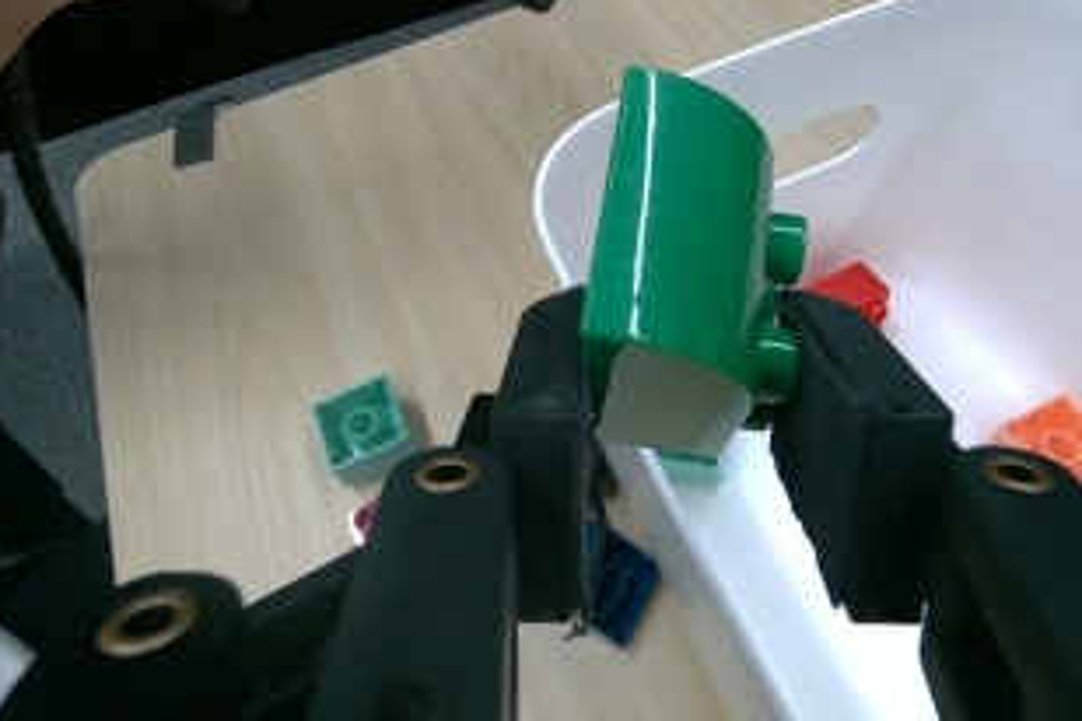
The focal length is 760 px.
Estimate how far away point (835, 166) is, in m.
0.272
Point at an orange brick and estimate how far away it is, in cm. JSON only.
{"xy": [1055, 432], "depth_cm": 27.1}
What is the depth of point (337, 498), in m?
0.305
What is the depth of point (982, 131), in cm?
26.5
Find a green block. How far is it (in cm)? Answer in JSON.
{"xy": [365, 428], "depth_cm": 30.7}
